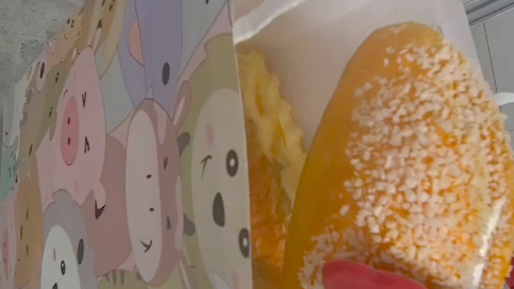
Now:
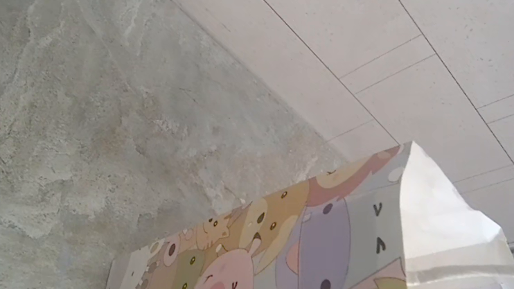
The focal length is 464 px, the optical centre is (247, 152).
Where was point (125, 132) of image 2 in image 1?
out of view
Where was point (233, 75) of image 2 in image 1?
out of view
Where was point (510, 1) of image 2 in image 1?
out of view
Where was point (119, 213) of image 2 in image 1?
out of view
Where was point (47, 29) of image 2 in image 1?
out of view
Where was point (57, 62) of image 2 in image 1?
out of view
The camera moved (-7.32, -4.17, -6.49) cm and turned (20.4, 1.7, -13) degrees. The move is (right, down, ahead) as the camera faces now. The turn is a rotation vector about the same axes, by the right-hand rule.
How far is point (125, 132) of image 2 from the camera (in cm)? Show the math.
Match in image 1: out of view, so can't triangulate
Estimated depth ≈ 43.3 cm
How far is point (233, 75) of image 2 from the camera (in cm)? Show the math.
Match in image 1: out of view, so can't triangulate
Estimated depth ≈ 59.6 cm
